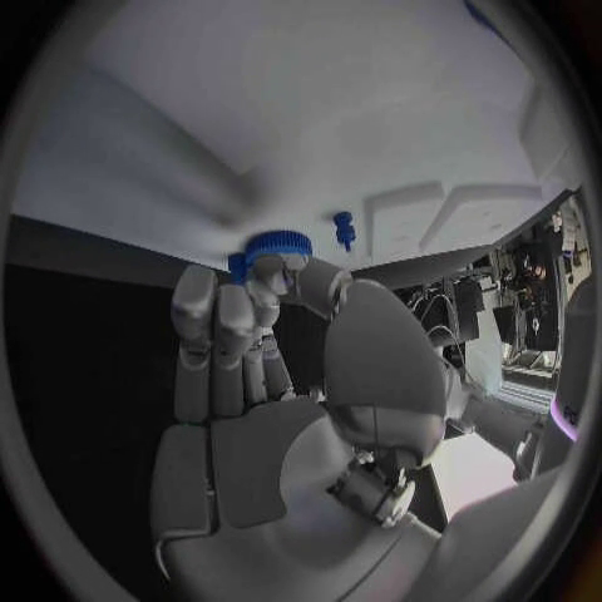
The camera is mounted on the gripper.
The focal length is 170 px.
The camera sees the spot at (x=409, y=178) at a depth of 8 centimeters.
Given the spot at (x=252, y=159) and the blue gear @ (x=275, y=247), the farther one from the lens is the blue gear @ (x=275, y=247).
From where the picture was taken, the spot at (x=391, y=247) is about 16 centimeters away.
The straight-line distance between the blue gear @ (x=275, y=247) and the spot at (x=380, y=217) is 8 centimeters.
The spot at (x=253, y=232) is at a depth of 13 centimeters.
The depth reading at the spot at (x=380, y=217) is 10 centimeters.
